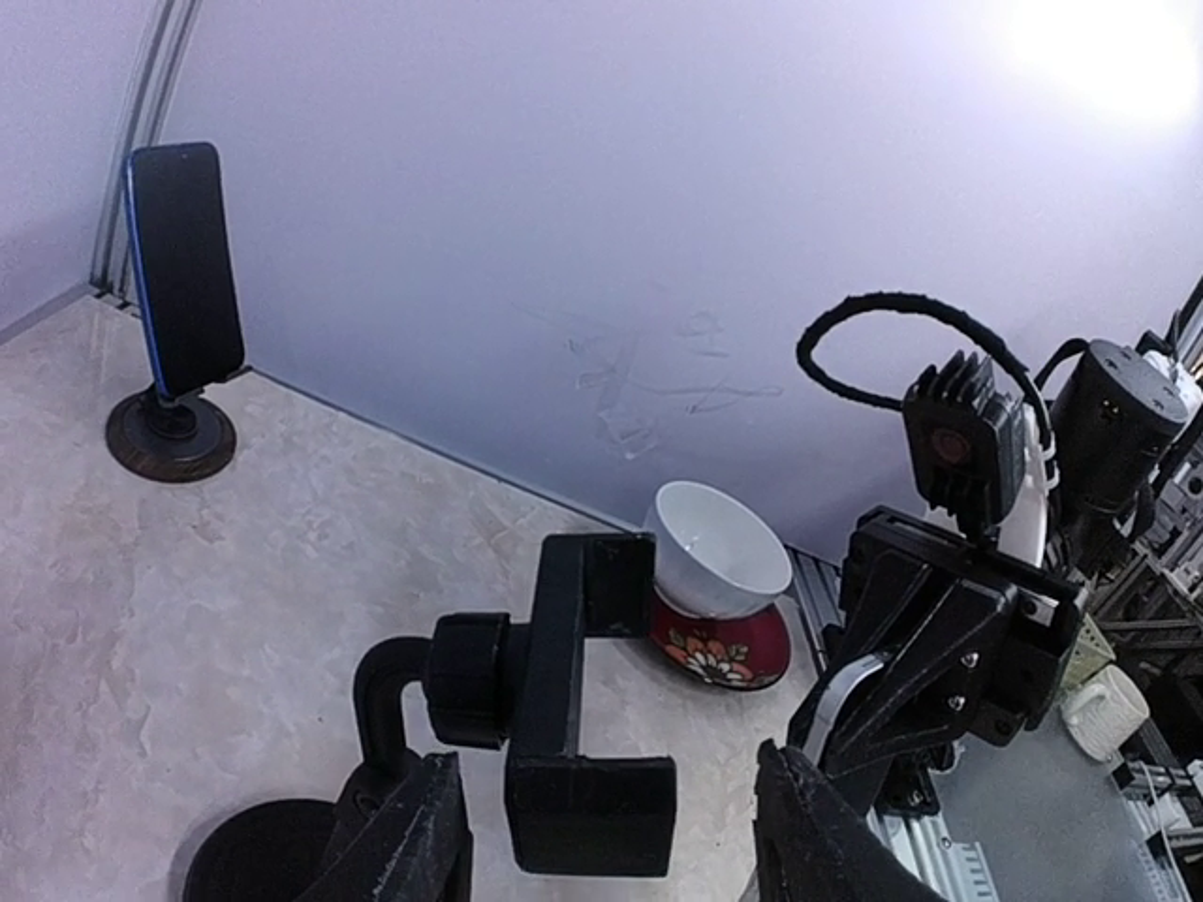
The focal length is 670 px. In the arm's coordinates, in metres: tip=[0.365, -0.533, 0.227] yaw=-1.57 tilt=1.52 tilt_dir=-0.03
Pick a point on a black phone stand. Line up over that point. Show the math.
Black phone stand: at (181, 440)
Spot straight below the gripper: (611, 780)
Error right in the image ≈ -0.213 m
Error up in the image ≈ 0.277 m
Image right, in the arm's axes = (cos(yaw), sin(yaw)) = (cos(-1.57), sin(-1.57)) = (0.001, -1.000)
Image up, in the arm's axes = (-sin(yaw), cos(yaw)) = (1.000, 0.001)
Move = error right * image right + error up * image up = -0.213 * (0.001, -1.000) + 0.277 * (1.000, 0.001) = (0.277, 0.213) m
Target = tip + move = (0.365, -0.533) + (0.277, 0.213) = (0.642, -0.320) m
Distance to move = sqrt(0.277^2 + 0.213^2) = 0.349 m
Lined up to begin with (within 0.02 m)? 0.349 >= 0.02, so no
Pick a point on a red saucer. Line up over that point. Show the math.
Red saucer: at (741, 653)
Spot straight below the gripper: (611, 780)
Error right in the image ≈ 0.215 m
Error up in the image ≈ 0.291 m
Image right, in the arm's axes = (cos(yaw), sin(yaw)) = (cos(-1.57), sin(-1.57)) = (0.001, -1.000)
Image up, in the arm's axes = (-sin(yaw), cos(yaw)) = (1.000, 0.001)
Move = error right * image right + error up * image up = 0.215 * (0.001, -1.000) + 0.291 * (1.000, 0.001) = (0.291, -0.215) m
Target = tip + move = (0.365, -0.533) + (0.291, -0.215) = (0.656, -0.748) m
Distance to move = sqrt(0.291^2 + (-0.215)^2) = 0.362 m
Lined up to begin with (within 0.02 m)? 0.362 >= 0.02, so no
